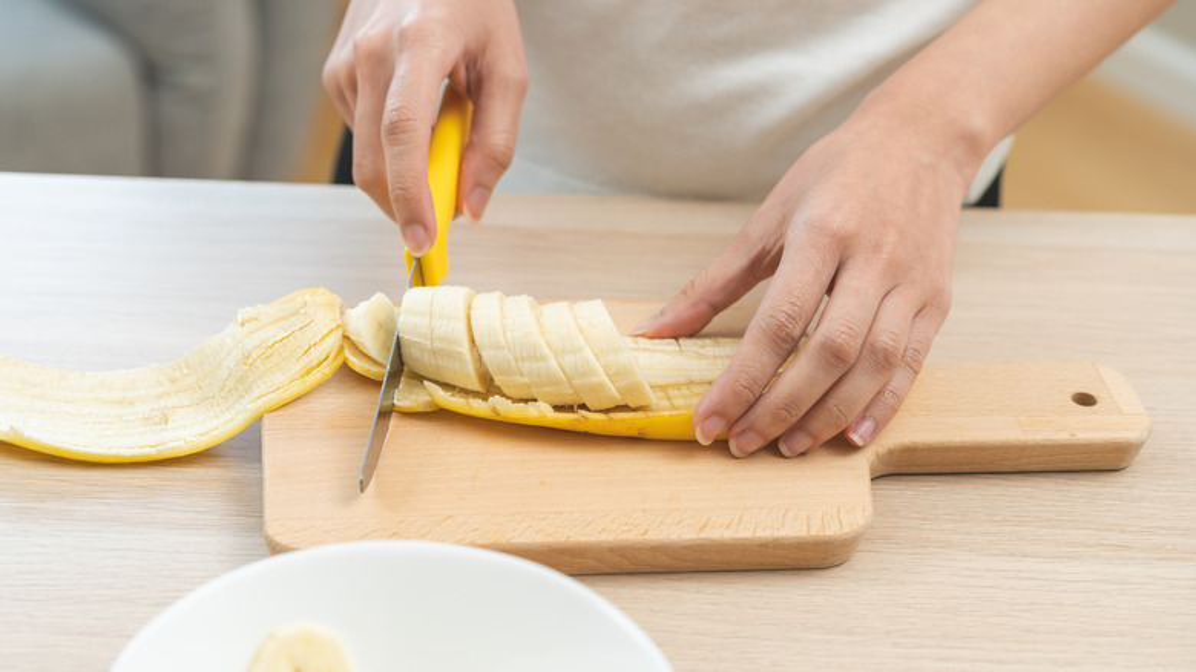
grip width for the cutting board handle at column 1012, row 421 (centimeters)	4.2
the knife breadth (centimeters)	1.7
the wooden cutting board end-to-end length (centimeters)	33.9
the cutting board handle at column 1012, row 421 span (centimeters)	10.8
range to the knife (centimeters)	64.6
